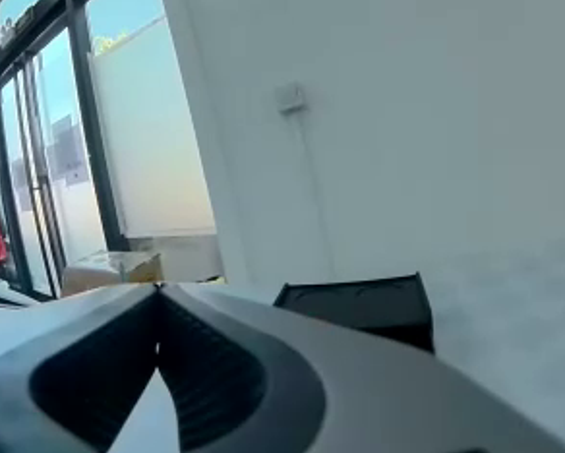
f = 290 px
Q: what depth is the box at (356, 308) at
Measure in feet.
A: 1.6
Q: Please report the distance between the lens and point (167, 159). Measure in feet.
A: 4.6
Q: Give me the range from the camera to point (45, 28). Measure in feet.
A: 4.5
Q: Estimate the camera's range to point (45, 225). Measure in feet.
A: 6.1
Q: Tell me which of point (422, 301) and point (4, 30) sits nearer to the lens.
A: point (422, 301)
